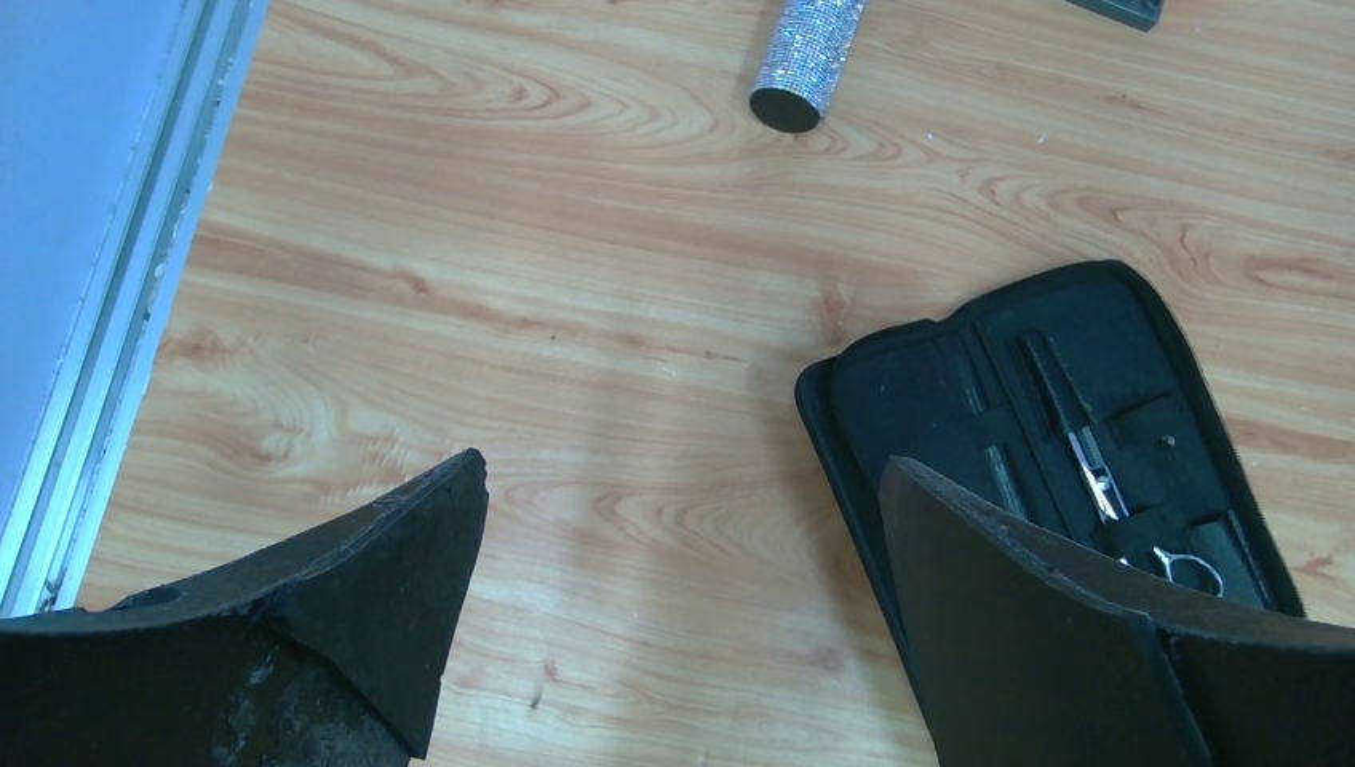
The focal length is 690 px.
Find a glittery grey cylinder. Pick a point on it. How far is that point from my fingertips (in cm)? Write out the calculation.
Where the fingertips would meet: pixel (683, 471), depth ≈ 14.9 cm
Glittery grey cylinder: pixel (810, 51), depth ≈ 33.9 cm
Ahead = object depth - fingertip depth = 33.9 - 14.9 = 19.0 cm
Right of the fingertips ≈ 6.1 cm
Down from the fingertips ≈ -18.4 cm
Straight-line distance = √(ahead² + right² + down²) = √(19.0² + 6.1² + (-18.4)²) = 27.1 cm
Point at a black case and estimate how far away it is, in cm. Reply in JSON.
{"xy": [933, 395], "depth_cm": 33.6}
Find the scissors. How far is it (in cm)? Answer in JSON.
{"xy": [1178, 563], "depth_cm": 33.6}
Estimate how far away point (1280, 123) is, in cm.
39.4
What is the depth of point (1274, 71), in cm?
39.9
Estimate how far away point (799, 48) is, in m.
0.339
